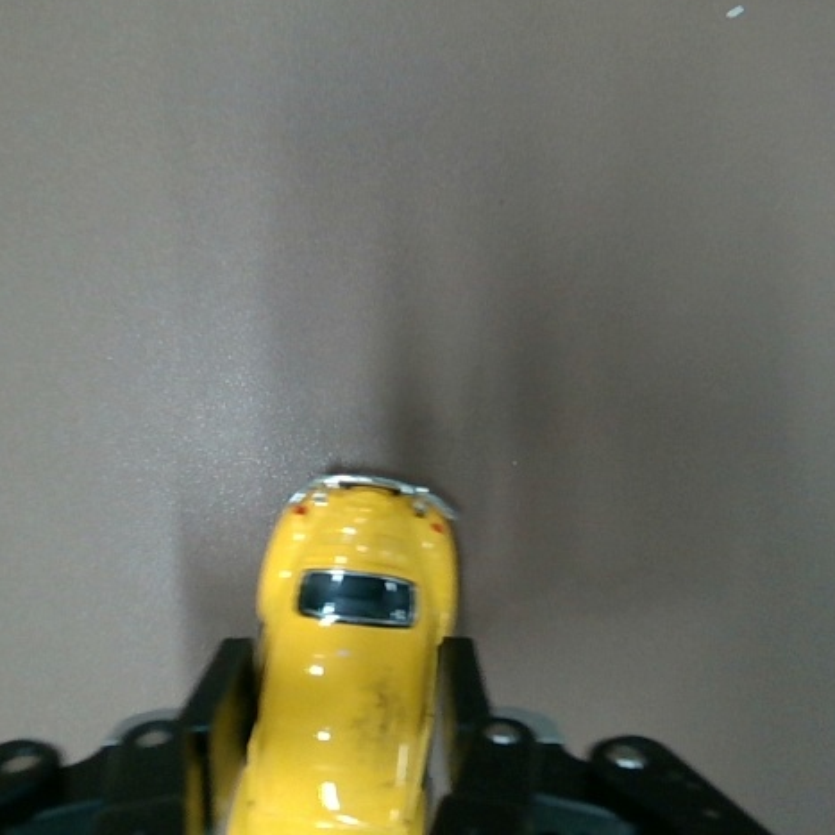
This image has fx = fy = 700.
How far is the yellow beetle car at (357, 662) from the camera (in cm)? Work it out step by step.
Physical span ~ 3.8 cm
Edges: (259, 650), (437, 672)
Span in the image = sqrt((437 - 259)**2 + (672 - 650)**2) = 179 px
Depth = focal length * physical span / span in the image = 700 * 3.8 / 179 = 14.9 cm
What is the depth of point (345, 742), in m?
0.136
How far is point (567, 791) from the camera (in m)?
0.108
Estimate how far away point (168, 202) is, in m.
0.168
